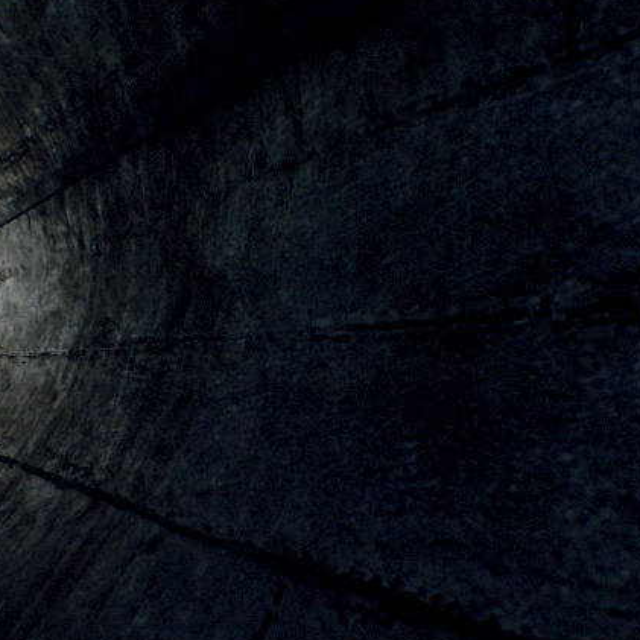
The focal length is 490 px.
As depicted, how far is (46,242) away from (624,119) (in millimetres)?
1499

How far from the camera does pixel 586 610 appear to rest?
0.39m

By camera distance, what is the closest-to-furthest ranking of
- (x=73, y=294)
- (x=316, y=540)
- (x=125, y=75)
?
(x=316, y=540), (x=125, y=75), (x=73, y=294)

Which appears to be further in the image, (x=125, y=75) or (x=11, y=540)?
(x=125, y=75)

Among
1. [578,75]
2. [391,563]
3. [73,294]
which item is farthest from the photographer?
[73,294]

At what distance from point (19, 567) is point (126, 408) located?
0.34 m

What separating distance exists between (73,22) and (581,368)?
1.28 metres

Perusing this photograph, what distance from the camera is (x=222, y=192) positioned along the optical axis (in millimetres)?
1004

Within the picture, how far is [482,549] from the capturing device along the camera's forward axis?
0.45 metres

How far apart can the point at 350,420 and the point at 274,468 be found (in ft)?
0.40

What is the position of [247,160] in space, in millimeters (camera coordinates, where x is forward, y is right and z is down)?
(960, -146, -297)

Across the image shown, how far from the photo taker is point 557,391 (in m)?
0.52

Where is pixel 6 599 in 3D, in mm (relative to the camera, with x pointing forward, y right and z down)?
(702, -523, 466)

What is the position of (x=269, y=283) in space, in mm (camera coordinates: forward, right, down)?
(867, -93, -60)

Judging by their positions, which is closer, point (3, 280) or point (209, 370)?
point (209, 370)

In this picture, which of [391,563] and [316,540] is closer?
[391,563]

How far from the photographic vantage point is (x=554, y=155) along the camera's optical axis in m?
0.63

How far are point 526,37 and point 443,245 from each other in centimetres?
26

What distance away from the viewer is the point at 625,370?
0.50 meters

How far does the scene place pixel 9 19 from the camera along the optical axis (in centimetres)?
125

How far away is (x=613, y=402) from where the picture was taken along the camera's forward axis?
0.49 m

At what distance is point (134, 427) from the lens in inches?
34.7

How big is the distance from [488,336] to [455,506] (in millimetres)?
201
